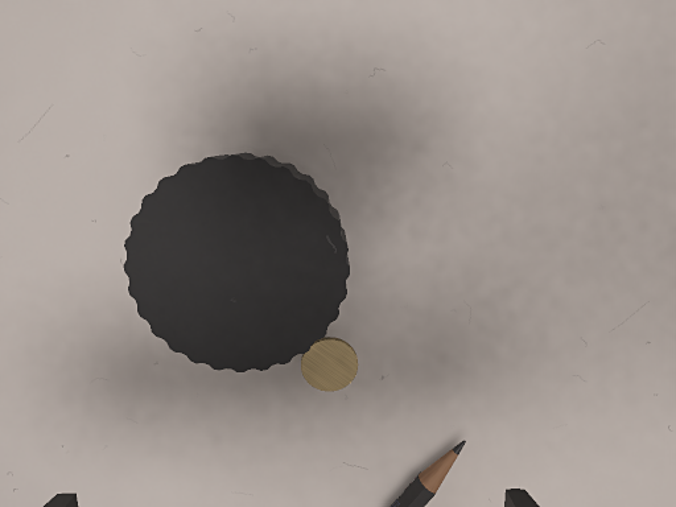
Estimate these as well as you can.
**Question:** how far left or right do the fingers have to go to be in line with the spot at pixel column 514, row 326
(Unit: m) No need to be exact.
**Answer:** right: 0.07 meters

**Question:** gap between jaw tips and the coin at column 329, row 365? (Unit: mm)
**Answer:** 64 millimeters

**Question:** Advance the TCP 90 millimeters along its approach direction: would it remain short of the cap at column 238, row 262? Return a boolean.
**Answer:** false

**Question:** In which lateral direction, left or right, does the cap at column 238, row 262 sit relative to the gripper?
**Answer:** left

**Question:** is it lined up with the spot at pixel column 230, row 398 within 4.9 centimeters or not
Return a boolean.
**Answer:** true

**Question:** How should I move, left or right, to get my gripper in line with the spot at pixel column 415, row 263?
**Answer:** right

